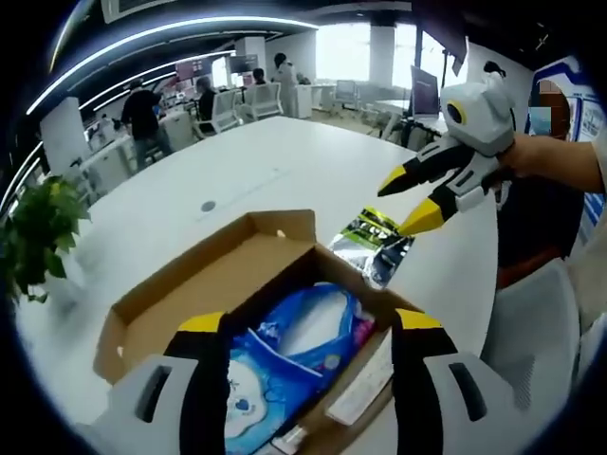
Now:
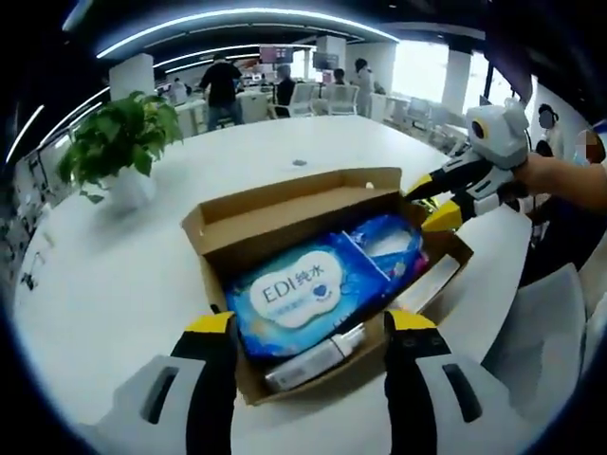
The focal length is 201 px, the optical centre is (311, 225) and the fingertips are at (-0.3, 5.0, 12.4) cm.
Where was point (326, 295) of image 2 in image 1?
[250, 409]
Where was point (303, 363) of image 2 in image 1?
out of view
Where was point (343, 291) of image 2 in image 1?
[269, 399]
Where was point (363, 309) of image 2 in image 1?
[297, 413]
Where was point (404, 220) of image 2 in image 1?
[331, 282]
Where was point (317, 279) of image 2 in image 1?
[235, 393]
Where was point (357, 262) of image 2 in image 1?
[275, 365]
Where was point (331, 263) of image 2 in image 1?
[245, 373]
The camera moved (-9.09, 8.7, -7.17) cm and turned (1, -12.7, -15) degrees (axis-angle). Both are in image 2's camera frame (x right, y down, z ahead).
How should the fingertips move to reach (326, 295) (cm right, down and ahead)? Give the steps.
Match in image 1: (250, 409)
Lens distortion: too large to triangulate
Depth ≈ 21.0 cm
Right of the camera ≈ 1.7 cm
Down from the camera ≈ 7.7 cm
From the fingertips = (right, down, depth) - fingertips = (1.7, 7.7, 21.0) - (-0.3, 5.0, 12.4) = (2.0, 2.7, 8.6) cm
Would the fingertips close on that exact spot? no
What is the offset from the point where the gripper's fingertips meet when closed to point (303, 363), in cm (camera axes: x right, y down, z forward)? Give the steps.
Match in image 1: out of view, so can't triangulate
Depth ≈ 16.1 cm
Right of the camera ≈ -0.8 cm
Down from the camera ≈ 13.3 cm
From the fingertips = (right, down, depth) - fingertips = (-0.8, 13.3, 16.1) - (-0.3, 5.0, 12.4) = (-0.5, 8.3, 3.7) cm
Would the fingertips close on that exact spot? no
